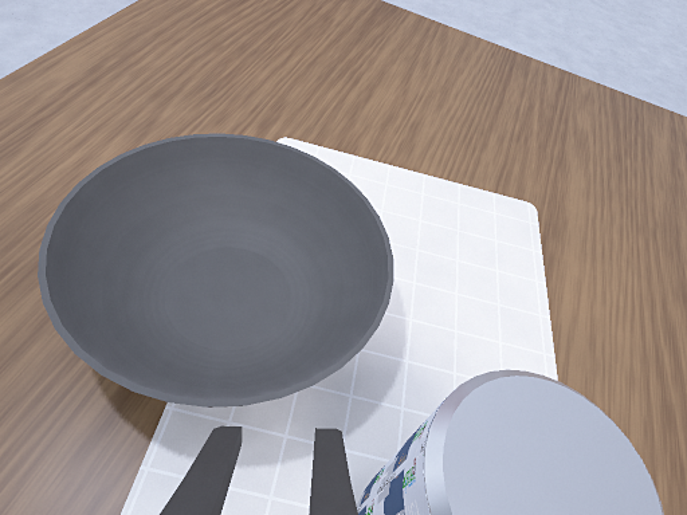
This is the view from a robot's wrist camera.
Question: please estimate depth for the bowl @ (x=215, y=270)
I need it in centimeters.
Answer: ~29.0 cm

Question: Which has the larger distance to the camera, the surface at (x=23, y=40) or the surface at (x=265, y=32)?
Answer: the surface at (x=23, y=40)

Question: How far away does the surface at (x=154, y=386) sit from the point where this was shot in centimeters?
Answer: ~21.0 cm

Question: Hey, which is nearer the camera, the surface at (x=552, y=22) or the surface at (x=118, y=165)?
Answer: the surface at (x=118, y=165)

Question: I'd like to know the distance between the surface at (x=259, y=22) and the bowl @ (x=215, y=270). I need it in centimeters.
Answer: ~30.8 cm

Question: Tell me the distance from the viewpoint to the surface at (x=259, y=22). I need it in centimeters.
Answer: ~48.4 cm

